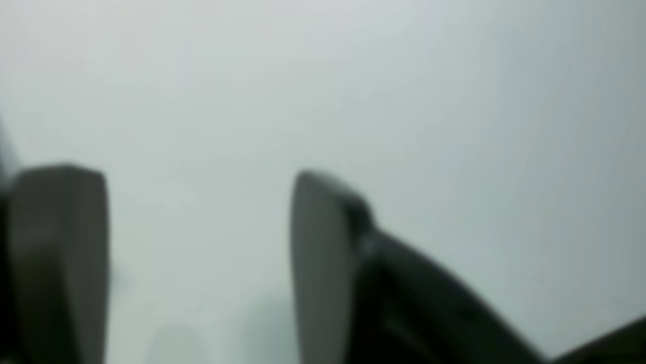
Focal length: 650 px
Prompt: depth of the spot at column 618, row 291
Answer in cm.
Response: 24.0 centimeters

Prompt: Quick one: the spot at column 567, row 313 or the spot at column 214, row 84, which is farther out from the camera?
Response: the spot at column 567, row 313

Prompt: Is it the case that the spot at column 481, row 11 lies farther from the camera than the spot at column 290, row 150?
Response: yes

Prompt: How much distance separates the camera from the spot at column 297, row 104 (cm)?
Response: 19.5 centimeters

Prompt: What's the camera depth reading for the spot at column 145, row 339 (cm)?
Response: 16.3 centimeters

